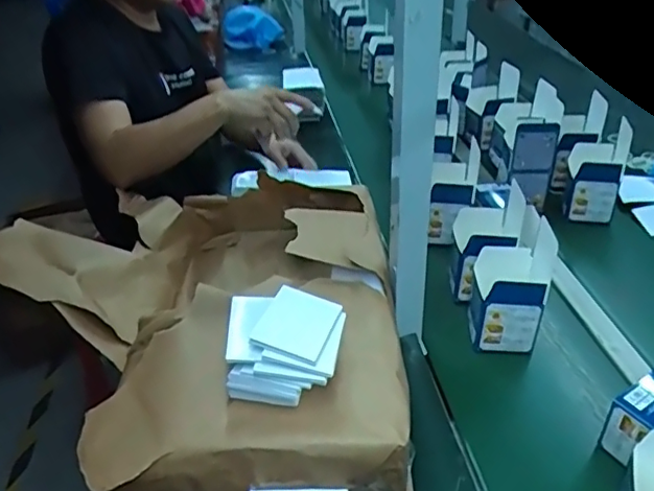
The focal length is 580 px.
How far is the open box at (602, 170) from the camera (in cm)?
106.7
